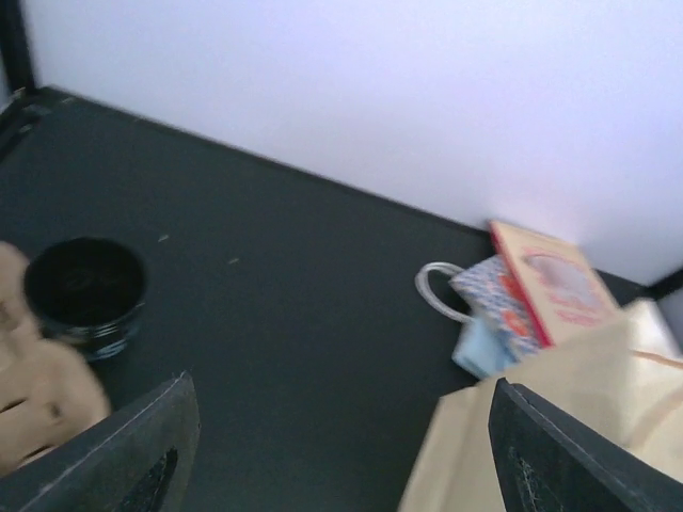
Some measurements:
### If the brown cup carrier had to be moved to sit on the centre marker, should it go right or left?
right

### Which side of the brown cup carrier is its far side from the gripper, right or left, as the camera sees it?
left

### Which border of the image, left or right, is farther from the black cup?
right

### Where would you grab the black cup, its right or left side, to pull it out toward the nearest side edge of the image?
left

